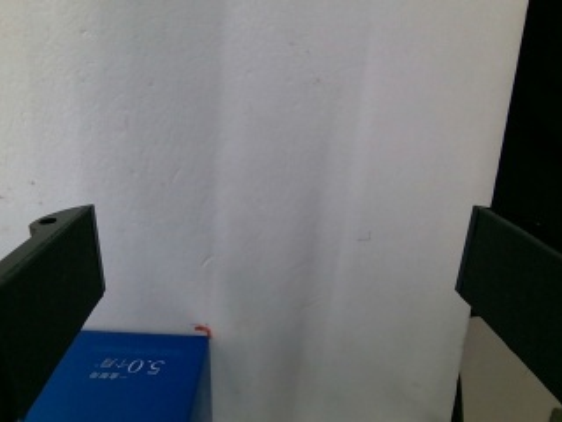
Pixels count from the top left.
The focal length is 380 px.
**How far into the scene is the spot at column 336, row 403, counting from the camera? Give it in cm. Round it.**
23 cm

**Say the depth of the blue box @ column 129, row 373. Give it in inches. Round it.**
7 in

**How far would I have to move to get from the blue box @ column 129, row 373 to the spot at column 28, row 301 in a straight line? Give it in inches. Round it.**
5 in

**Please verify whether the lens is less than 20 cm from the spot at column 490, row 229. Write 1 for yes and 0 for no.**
1

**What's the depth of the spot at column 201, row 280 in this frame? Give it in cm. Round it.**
21 cm

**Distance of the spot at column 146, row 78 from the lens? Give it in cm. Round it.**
18 cm

